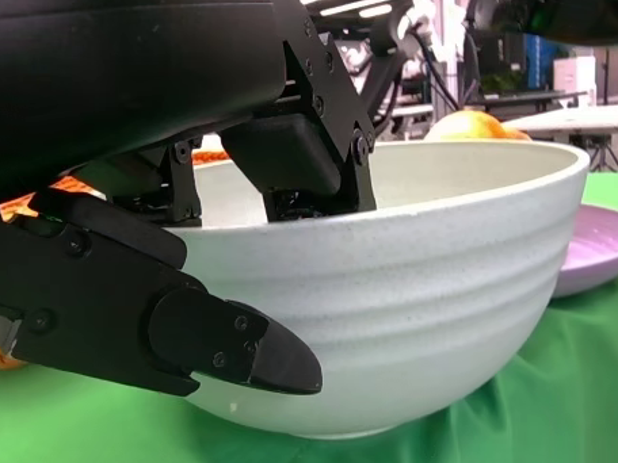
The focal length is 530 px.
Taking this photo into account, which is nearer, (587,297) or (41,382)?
(41,382)

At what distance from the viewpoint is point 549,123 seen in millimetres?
1555

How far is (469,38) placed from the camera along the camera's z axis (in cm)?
282.3

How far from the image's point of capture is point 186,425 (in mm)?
218

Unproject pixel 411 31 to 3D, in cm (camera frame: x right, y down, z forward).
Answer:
(44.8, -87.6, 234.8)

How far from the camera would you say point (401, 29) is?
7.193 ft

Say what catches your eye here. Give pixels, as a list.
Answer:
- bowl (451, 283)

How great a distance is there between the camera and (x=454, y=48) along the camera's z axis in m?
2.697

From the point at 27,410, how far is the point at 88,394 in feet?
0.089

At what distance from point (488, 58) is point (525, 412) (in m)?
3.483

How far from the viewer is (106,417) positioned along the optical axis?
0.752 ft

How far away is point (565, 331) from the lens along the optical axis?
0.880 feet

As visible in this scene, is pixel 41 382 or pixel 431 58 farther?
pixel 431 58

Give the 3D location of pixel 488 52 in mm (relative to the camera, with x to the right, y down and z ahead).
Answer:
(1113, -1113, 3320)

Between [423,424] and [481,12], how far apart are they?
0.279m

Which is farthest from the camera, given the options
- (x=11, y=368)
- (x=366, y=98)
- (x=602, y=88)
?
(x=602, y=88)

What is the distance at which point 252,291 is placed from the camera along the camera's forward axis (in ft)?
0.412

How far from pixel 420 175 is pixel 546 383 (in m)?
0.113
